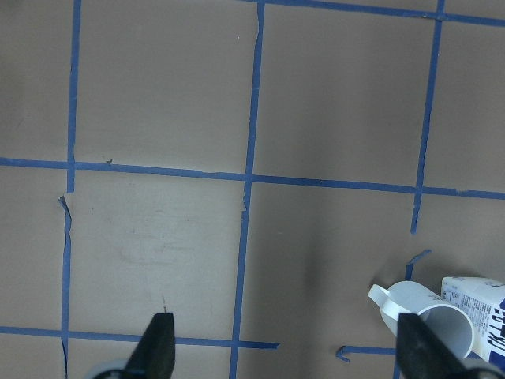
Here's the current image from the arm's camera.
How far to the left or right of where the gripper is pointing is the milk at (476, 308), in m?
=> 0.262 right
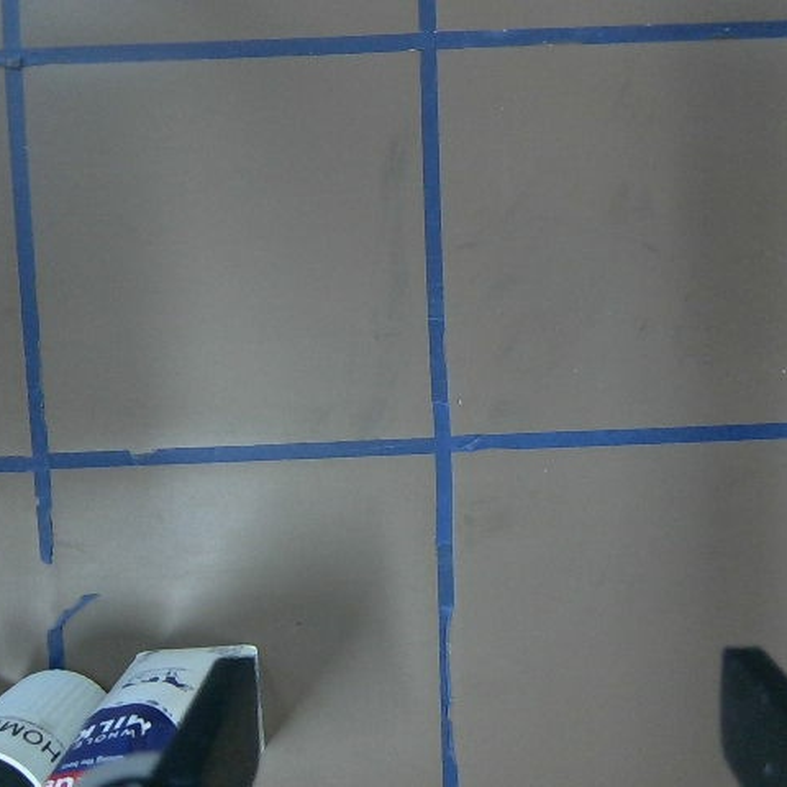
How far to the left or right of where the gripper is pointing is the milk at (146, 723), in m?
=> 0.154 left
